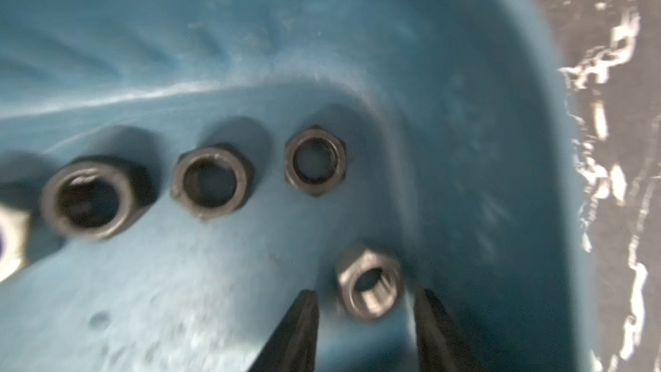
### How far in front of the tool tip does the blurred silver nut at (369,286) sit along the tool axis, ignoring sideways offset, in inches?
0.4 inches.

